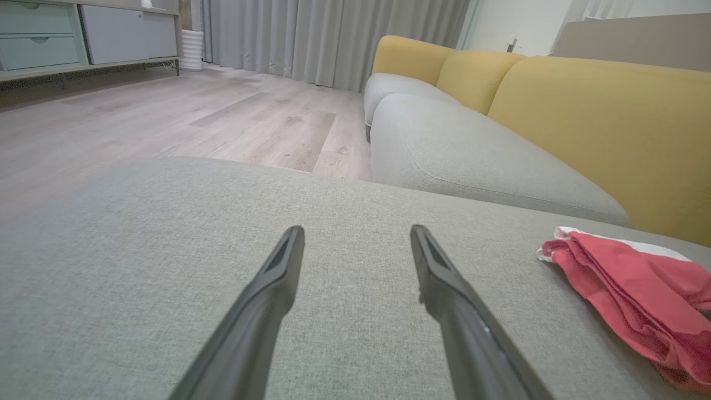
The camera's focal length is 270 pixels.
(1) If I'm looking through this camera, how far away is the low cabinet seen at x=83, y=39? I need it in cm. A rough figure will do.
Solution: 143
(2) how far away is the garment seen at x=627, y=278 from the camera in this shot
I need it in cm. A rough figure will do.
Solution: 20
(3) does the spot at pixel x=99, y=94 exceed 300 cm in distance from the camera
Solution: no
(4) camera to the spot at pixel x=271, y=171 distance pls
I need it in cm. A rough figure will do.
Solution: 38
